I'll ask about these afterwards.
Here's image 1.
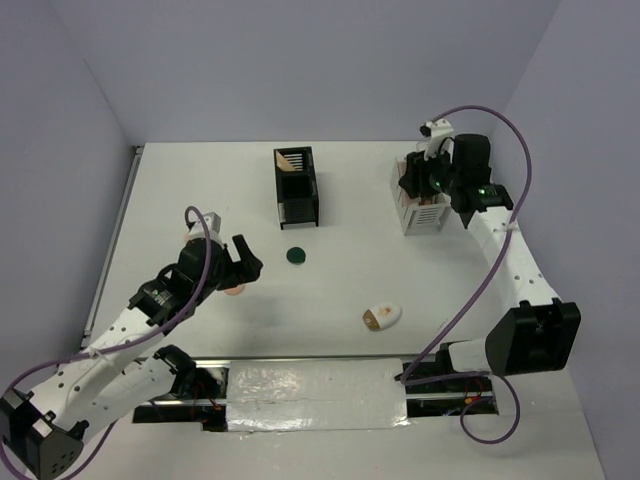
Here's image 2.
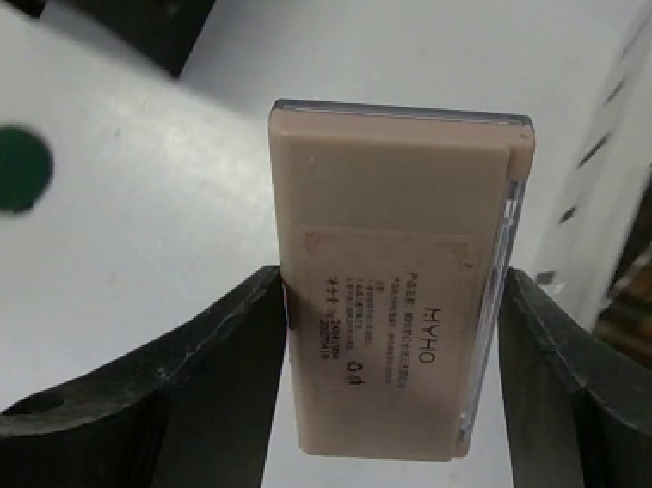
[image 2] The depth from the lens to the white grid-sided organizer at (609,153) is 24.2cm.
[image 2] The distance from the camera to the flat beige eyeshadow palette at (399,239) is 13.1cm.
